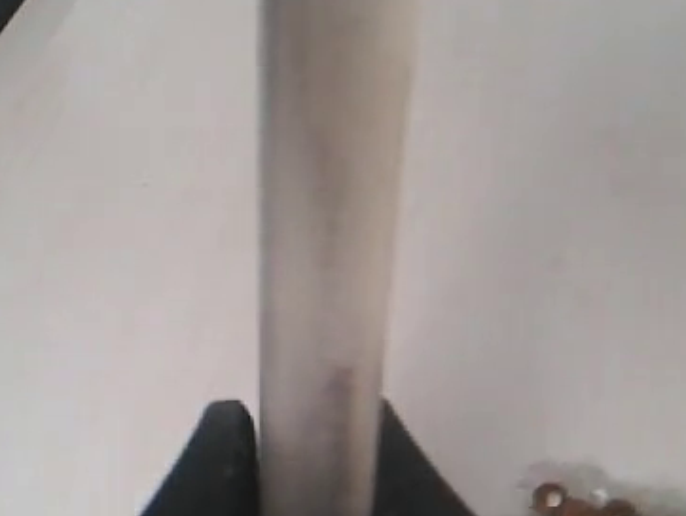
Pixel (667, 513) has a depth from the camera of twenty-one centimetres.
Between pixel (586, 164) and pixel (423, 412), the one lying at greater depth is pixel (586, 164).
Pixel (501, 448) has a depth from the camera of twenty-three centimetres.
